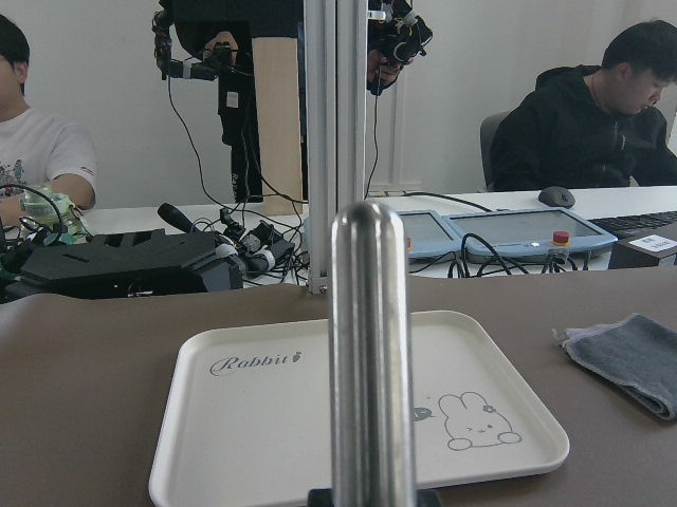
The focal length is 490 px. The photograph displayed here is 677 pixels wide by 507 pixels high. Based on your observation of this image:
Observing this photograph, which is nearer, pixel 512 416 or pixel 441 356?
pixel 512 416

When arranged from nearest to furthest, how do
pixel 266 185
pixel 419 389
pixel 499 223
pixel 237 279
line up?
pixel 419 389 → pixel 237 279 → pixel 499 223 → pixel 266 185

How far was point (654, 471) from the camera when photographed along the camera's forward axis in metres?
0.356

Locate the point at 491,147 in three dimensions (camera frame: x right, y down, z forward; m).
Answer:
(0.551, -0.395, 1.780)

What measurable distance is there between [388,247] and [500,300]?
525mm

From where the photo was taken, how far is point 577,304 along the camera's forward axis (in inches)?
22.94

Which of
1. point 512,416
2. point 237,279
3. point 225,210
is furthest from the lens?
point 225,210

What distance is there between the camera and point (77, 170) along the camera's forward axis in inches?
50.81

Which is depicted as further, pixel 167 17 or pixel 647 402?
pixel 167 17

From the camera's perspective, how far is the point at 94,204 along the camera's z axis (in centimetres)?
136.2

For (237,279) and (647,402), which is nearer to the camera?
(647,402)

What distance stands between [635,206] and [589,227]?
0.311 m

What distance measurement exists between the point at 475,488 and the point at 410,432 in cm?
29.0

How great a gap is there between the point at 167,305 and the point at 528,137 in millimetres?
1412

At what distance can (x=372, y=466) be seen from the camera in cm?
9.2

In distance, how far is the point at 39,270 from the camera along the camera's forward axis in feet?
2.035

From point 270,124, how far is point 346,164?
0.631 m

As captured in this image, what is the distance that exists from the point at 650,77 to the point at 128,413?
1556mm

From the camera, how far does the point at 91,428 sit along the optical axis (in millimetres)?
397

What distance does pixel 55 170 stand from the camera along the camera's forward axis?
1.294 meters

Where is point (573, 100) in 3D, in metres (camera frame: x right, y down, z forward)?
(0.757, -0.503, 1.585)

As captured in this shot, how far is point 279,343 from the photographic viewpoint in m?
0.504

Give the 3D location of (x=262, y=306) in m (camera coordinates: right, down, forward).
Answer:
(-0.089, 0.059, 0.573)
